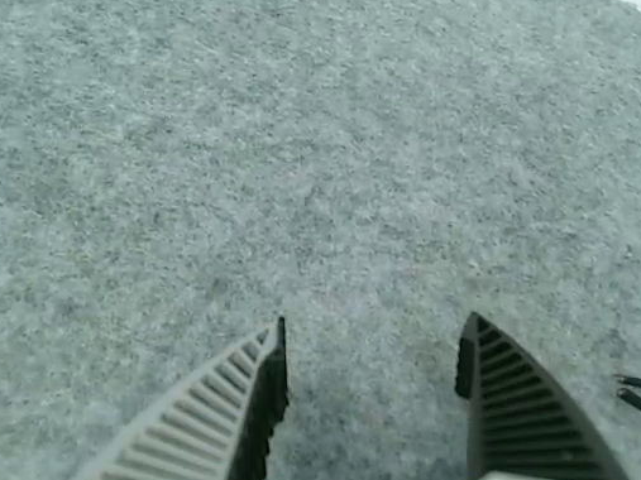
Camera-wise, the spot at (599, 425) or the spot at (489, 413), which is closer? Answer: spot at (489, 413)
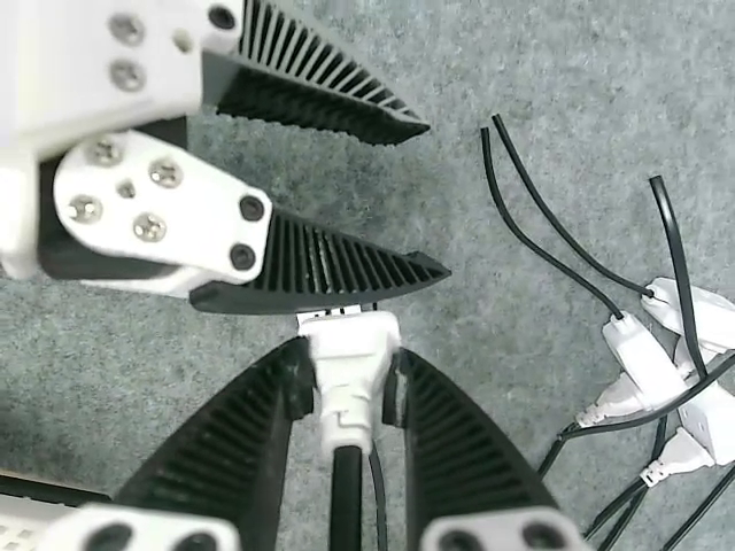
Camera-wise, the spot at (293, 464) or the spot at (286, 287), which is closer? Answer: spot at (286, 287)
